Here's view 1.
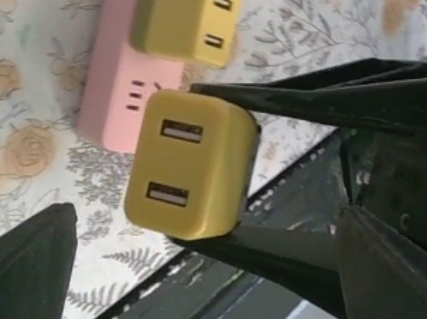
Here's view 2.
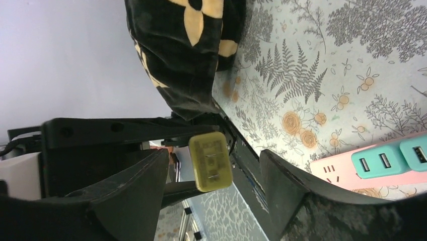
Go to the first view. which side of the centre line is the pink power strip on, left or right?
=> left
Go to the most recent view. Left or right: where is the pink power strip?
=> right
